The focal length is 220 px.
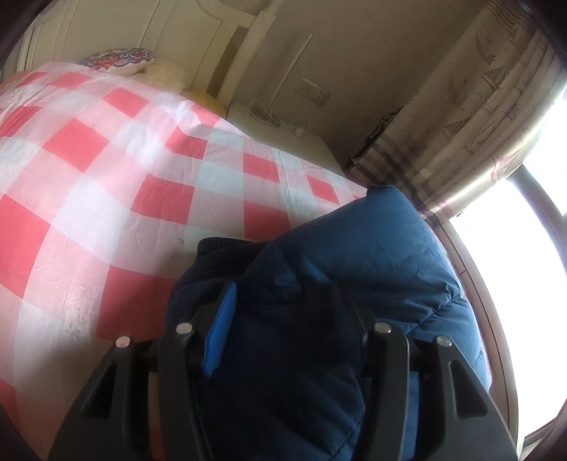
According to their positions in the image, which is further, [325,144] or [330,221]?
[325,144]

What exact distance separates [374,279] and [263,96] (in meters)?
1.022

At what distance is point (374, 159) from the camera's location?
2.799 feet

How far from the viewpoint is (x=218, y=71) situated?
2.387 feet

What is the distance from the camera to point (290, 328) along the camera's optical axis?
0.107 metres

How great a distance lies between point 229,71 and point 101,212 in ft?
2.980

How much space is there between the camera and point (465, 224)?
0.856m

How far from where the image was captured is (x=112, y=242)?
0.133m

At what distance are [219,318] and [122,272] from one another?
0.101 m

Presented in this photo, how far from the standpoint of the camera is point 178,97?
27.4 cm

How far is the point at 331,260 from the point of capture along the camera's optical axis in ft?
0.417

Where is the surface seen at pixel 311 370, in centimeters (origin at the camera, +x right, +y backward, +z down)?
(1.4, -9.0, 6.6)

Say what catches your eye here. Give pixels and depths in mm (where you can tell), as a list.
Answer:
- nightstand [280,128]: 889 mm
- dark blue quilted jacket [372,255]: 133 mm
- patterned pillow [121,60]
- dark ribbed cuff [218,244]
- bright window [532,220]

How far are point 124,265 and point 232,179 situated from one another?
0.167m

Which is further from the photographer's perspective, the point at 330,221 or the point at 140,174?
the point at 140,174

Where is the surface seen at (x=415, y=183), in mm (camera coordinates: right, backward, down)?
(532, -745, -202)

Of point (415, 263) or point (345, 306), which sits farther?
point (415, 263)

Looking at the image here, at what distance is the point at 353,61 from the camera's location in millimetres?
771
